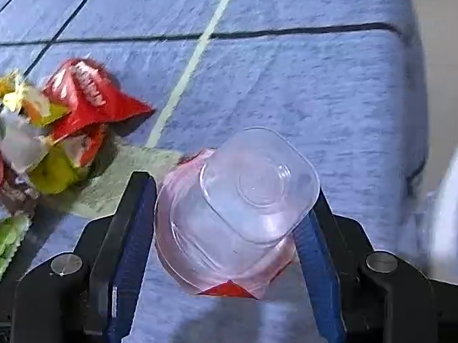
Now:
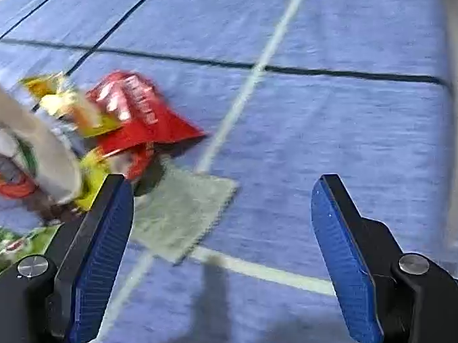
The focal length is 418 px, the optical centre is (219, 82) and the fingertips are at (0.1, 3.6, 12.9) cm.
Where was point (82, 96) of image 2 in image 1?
[36, 89]
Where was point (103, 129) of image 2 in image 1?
[53, 118]
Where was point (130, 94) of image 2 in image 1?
[79, 80]
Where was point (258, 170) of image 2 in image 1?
[205, 138]
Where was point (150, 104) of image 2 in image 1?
[98, 87]
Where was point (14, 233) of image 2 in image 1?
out of view
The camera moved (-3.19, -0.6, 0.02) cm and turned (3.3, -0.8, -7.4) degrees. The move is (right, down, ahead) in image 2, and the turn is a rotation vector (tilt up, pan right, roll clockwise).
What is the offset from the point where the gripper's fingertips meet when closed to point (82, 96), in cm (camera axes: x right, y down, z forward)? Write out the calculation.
Same point in image 1: (36, 89)
Lens distortion: too large to triangulate
Estimated depth ~ 26.1 cm
Right of the camera ~ -8.9 cm
Down from the camera ~ 0.9 cm
Offset = (right, down, depth) - fingertips = (-8.9, 0.9, 26.1) - (0.1, 3.6, 12.9) = (-9.0, -2.7, 13.2) cm
Would closing now pinch that exact spot? no
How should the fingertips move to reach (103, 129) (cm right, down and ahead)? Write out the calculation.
Same point in image 1: (53, 118)
Lens distortion: too large to triangulate
Estimated depth ~ 24.1 cm
Right of the camera ~ -6.9 cm
Down from the camera ~ 2.9 cm
Offset = (right, down, depth) - fingertips = (-6.9, 2.9, 24.1) - (0.1, 3.6, 12.9) = (-7.0, -0.7, 11.2) cm
Would closing now pinch that exact spot? no
